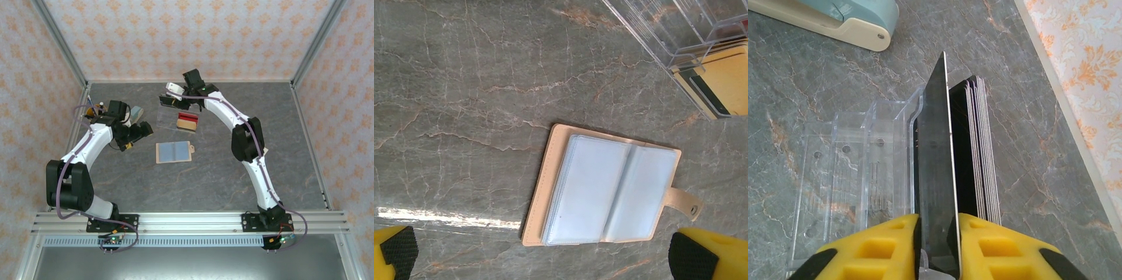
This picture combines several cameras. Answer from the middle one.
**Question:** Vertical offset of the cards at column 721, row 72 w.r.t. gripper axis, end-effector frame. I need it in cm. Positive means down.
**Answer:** -3.1

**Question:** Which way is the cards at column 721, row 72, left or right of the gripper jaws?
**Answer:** right

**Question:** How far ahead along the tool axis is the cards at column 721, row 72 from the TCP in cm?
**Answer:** 15.0

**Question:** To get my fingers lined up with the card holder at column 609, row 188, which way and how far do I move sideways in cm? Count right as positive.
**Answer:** 5.9

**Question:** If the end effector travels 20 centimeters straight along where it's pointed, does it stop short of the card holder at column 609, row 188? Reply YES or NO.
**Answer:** NO

